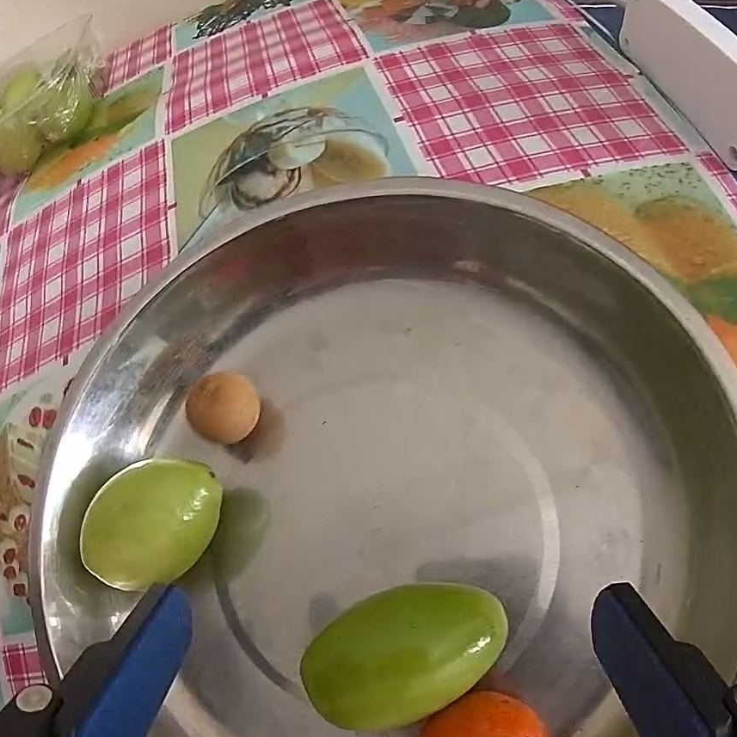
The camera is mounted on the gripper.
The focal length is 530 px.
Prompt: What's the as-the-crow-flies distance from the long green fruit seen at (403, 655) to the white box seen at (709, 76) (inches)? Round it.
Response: Roughly 11 in

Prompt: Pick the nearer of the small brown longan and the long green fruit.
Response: The long green fruit

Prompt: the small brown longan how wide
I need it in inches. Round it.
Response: Roughly 1 in

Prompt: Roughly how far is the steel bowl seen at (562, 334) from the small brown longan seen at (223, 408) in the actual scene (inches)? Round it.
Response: Roughly 5 in

